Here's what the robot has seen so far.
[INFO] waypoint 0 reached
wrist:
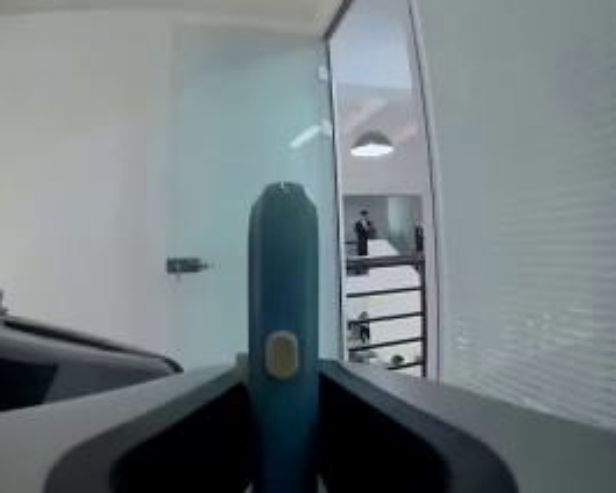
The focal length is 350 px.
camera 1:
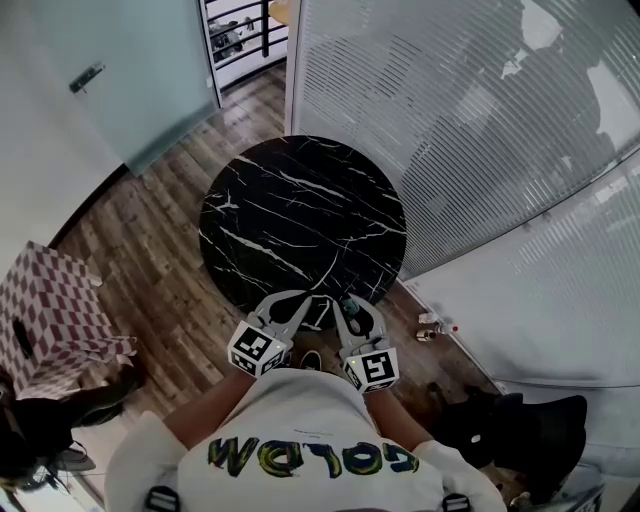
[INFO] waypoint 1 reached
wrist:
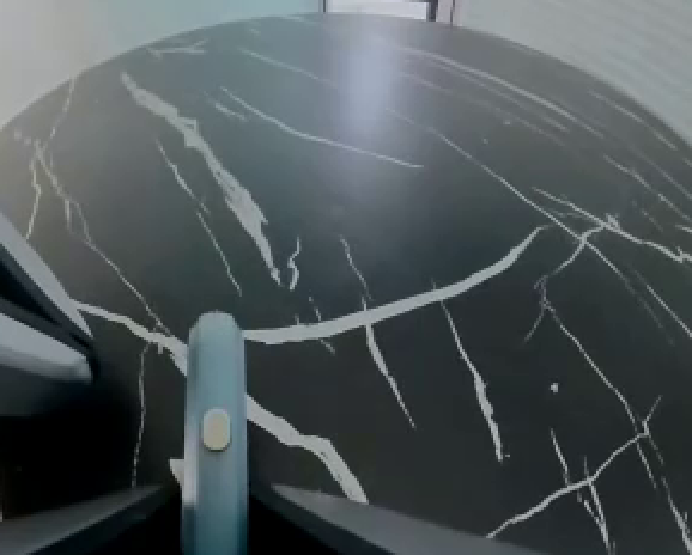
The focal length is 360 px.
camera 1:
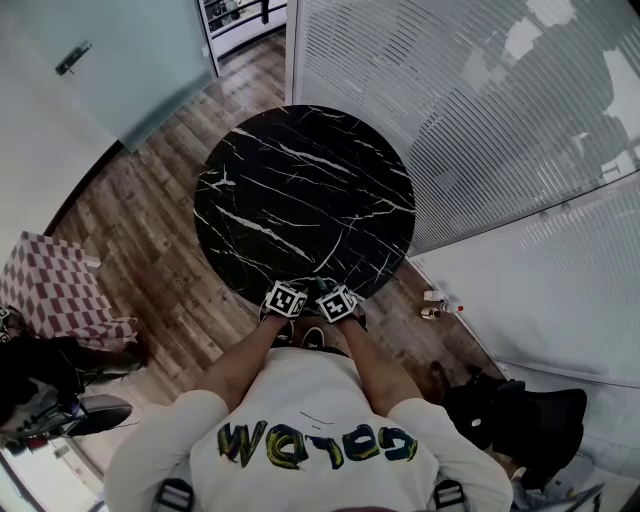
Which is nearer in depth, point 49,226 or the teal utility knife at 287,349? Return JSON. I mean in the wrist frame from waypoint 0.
{"value": "teal utility knife at 287,349"}
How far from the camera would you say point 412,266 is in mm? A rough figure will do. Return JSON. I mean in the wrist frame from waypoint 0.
{"value_mm": 2553}
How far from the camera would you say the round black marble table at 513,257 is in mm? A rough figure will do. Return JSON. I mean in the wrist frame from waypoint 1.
{"value_mm": 194}
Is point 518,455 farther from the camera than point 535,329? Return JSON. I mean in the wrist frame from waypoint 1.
{"value": false}
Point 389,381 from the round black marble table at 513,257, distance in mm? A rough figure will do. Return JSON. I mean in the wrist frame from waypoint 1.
{"value_mm": 103}
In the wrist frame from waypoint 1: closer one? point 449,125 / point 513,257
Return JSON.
{"value": "point 513,257"}
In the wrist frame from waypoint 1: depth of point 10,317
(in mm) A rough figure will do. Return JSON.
{"value_mm": 67}
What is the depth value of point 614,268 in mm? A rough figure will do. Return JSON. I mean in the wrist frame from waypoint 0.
{"value_mm": 532}
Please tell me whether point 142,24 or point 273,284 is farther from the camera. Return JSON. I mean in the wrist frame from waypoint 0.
{"value": "point 142,24"}
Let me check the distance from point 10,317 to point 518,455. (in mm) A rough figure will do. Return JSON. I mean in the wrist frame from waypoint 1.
{"value_mm": 171}
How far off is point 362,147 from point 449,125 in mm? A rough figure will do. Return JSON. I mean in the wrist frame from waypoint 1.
{"value_mm": 85}
